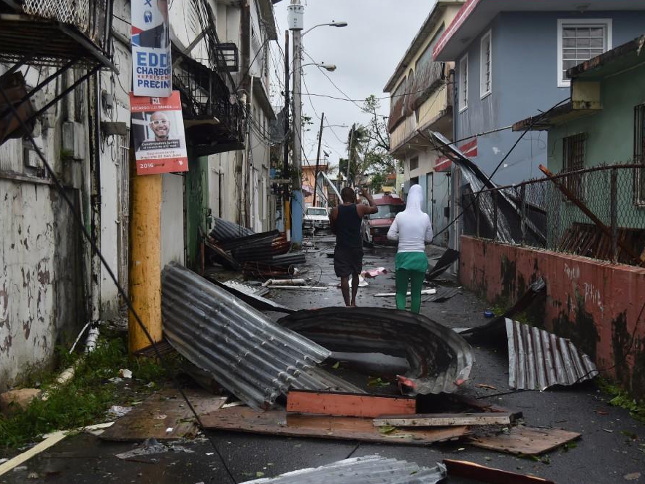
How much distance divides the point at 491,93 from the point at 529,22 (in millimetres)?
1990

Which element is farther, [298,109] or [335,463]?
[298,109]

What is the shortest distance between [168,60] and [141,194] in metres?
1.29

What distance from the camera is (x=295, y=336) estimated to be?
631 cm

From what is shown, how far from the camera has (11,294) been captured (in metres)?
5.40

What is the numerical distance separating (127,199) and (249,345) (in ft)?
13.6

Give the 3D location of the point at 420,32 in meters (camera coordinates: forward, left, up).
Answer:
(25.51, -3.66, 7.80)

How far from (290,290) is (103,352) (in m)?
7.25

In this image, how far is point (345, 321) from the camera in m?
7.14

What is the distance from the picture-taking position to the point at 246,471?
13.8 ft

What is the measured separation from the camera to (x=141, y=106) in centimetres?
645

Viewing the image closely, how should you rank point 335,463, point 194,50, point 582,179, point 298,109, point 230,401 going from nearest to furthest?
point 335,463 < point 230,401 < point 582,179 < point 194,50 < point 298,109

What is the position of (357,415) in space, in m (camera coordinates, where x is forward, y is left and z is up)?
(5.20, -0.26, -1.31)

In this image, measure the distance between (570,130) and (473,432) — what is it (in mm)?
9813

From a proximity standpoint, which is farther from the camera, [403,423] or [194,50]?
[194,50]

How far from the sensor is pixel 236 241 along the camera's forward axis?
16223mm

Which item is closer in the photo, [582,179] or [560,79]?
[582,179]

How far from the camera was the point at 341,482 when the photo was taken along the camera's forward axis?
3.82 meters

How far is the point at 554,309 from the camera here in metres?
7.95

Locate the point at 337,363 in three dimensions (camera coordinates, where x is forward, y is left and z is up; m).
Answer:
(7.09, -0.15, -1.25)

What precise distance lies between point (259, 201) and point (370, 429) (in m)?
26.7

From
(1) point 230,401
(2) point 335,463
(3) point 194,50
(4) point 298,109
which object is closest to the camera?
(2) point 335,463

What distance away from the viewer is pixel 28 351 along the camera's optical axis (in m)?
5.70
